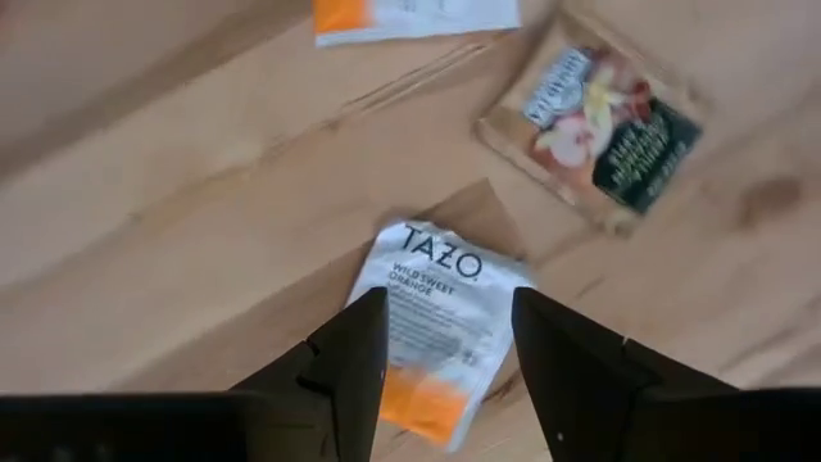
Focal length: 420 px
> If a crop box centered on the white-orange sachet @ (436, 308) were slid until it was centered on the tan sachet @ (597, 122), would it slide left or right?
Right
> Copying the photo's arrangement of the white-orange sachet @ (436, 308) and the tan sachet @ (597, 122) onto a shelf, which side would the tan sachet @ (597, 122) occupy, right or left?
Right
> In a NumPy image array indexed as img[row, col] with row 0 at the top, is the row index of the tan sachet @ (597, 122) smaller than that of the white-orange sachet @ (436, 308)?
Yes
